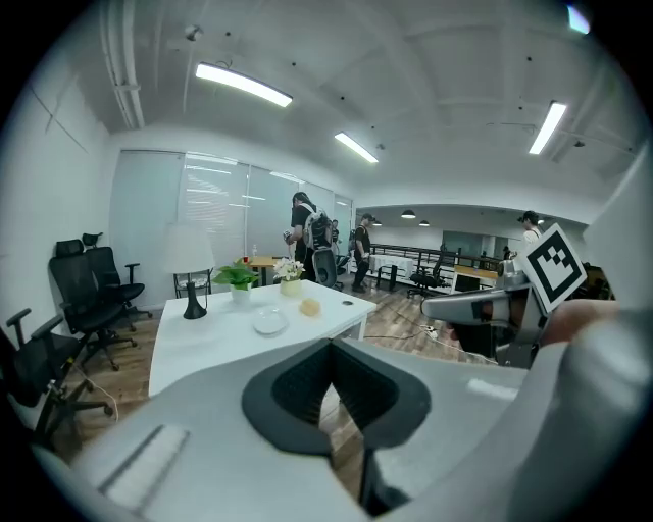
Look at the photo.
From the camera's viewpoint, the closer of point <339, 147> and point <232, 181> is point <232, 181>.
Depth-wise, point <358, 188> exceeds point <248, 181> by 1.8 meters.
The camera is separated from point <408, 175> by 3.1 meters.
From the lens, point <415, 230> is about 3.7 meters away.
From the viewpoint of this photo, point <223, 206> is 2.1 meters away.
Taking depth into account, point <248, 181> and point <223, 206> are 0.6 meters apart.
